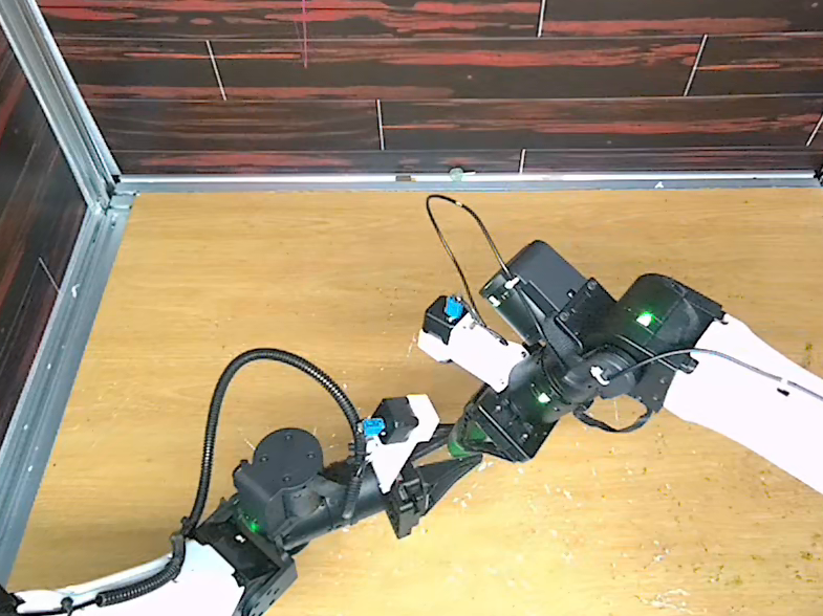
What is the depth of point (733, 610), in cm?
82.8
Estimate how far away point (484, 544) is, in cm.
87.7
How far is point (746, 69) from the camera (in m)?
1.088
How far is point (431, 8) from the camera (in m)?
0.997
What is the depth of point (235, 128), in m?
1.177
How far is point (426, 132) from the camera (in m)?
1.180
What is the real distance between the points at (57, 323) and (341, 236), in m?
0.430
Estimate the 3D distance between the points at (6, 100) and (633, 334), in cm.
89.7
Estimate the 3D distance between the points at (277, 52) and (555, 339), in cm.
67.7
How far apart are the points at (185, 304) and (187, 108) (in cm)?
29.5
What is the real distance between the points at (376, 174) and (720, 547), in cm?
73.9
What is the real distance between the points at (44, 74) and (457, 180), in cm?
62.4
